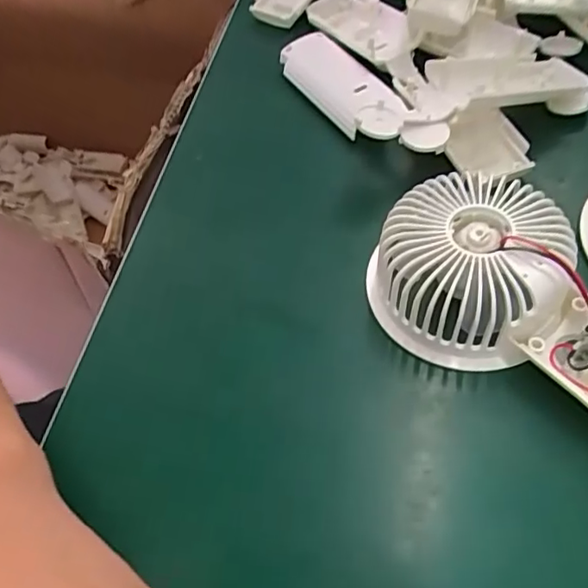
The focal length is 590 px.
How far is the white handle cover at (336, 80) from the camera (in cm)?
33.7
